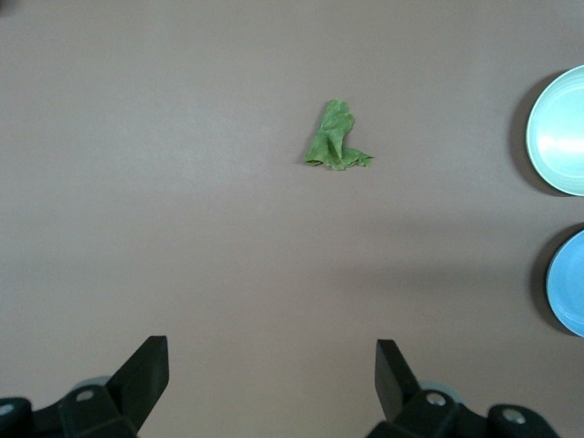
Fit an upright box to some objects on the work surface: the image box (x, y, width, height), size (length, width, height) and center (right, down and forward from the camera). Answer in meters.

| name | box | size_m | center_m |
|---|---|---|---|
| green lettuce leaf | [304, 99, 69, 71] | [0.109, 0.099, 0.034] | [0.085, -0.124, 0.557] |

